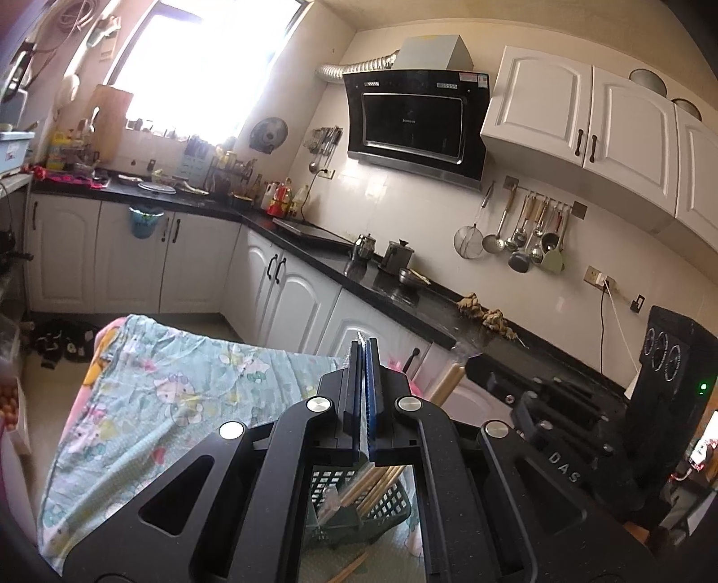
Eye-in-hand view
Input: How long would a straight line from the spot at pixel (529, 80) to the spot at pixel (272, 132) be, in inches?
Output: 68.4 in
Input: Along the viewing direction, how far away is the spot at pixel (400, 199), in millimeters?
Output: 1494 mm
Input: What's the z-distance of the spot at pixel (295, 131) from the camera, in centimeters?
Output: 192.5 cm
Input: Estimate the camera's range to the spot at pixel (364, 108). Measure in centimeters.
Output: 139.0 cm
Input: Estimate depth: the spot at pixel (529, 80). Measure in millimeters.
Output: 767 mm
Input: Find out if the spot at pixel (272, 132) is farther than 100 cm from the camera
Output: yes
